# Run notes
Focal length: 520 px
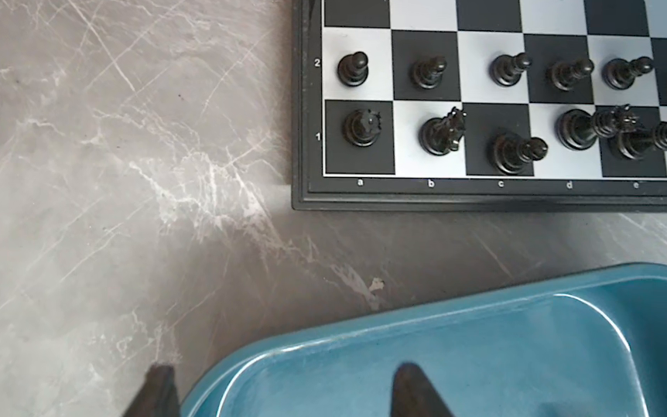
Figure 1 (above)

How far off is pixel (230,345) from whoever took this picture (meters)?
0.269
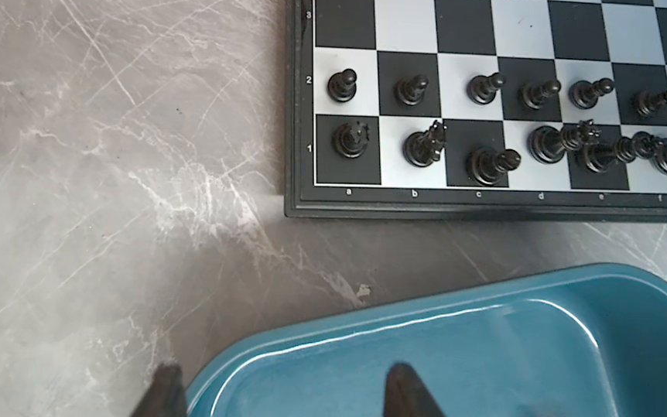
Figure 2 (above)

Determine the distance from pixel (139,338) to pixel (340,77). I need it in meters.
0.160
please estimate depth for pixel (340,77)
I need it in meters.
0.264
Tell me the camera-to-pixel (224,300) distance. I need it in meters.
0.281
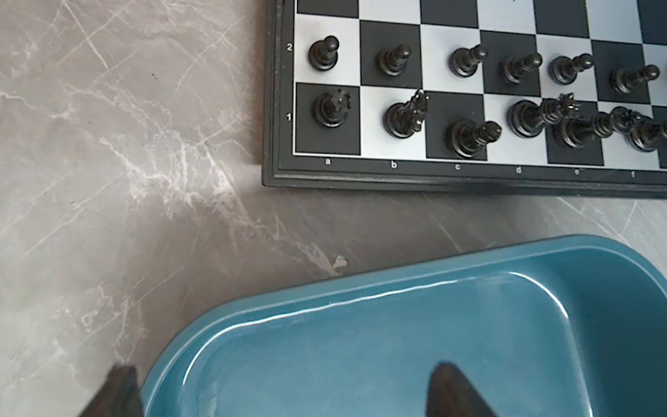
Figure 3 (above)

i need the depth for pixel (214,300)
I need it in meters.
0.272
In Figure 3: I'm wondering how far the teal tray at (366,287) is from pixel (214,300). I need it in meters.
0.089
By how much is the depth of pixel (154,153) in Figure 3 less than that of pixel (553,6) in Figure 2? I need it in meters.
0.044
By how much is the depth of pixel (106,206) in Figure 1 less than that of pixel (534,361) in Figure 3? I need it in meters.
0.051
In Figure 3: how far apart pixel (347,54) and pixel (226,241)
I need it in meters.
0.113
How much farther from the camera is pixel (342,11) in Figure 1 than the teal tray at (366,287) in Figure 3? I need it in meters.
0.036
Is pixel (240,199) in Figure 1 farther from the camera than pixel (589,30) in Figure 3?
No
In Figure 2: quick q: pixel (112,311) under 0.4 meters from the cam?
Yes
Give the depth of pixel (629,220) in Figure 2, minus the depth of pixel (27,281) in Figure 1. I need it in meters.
0.056
